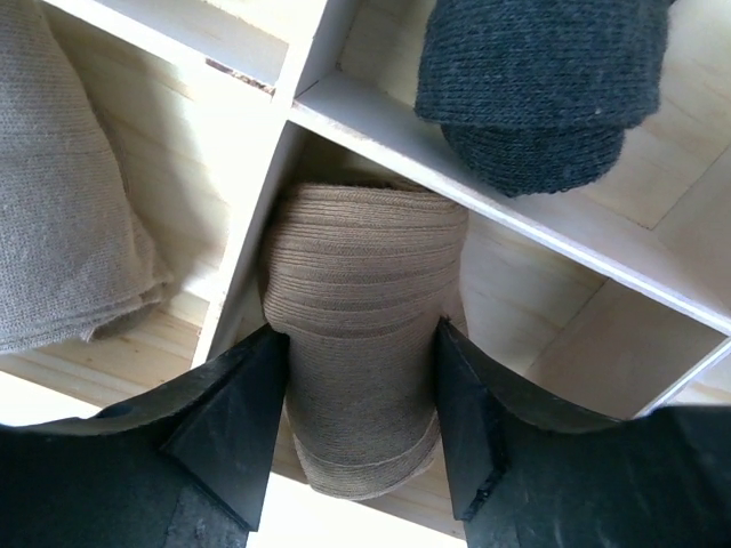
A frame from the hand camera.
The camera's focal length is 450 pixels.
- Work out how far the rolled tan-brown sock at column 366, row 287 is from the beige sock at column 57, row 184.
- 8cm.
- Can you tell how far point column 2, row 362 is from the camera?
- 13cm.
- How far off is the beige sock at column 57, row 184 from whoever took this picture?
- 11cm.
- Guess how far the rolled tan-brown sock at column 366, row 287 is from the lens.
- 11cm.
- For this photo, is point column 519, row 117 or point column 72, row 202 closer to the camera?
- Point column 519, row 117.
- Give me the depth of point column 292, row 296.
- 11cm.
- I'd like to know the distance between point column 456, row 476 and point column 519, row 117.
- 8cm.
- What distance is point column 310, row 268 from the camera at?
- 11cm.
